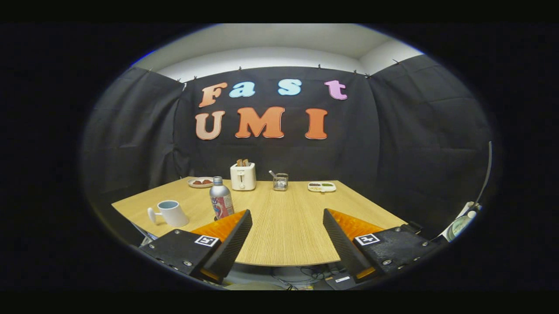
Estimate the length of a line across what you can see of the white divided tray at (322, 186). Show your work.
True size: about 16.7 cm
Opposite edges: (307, 186), (336, 187)
Apparent size = sqrt((336 - 307)^2 + (187 - 186)^2) = 29 px
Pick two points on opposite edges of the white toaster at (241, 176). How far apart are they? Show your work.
True size: about 13.7 cm
Opposite edges: (230, 177), (255, 176)
Apparent size = sqrt((255 - 230)^2 + (177 - 176)^2) = 25 px
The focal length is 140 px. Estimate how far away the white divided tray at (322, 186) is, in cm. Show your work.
Depth = focal length * true size / apparent size = 140 * 16.7 / 29 = 80.6 cm
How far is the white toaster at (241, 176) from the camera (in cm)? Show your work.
Depth = focal length * true size / apparent size = 140 * 13.7 / 25 = 76.7 cm
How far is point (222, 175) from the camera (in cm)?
102.0
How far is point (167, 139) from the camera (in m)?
0.88
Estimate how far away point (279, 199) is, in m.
0.65
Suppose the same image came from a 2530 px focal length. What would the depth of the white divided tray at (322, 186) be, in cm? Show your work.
Depth = focal length * true size / apparent size = 2530 * 16.7 / 29 = 1456.9 cm
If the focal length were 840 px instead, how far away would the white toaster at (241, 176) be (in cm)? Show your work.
Depth = focal length * true size / apparent size = 840 * 13.7 / 25 = 460.3 cm
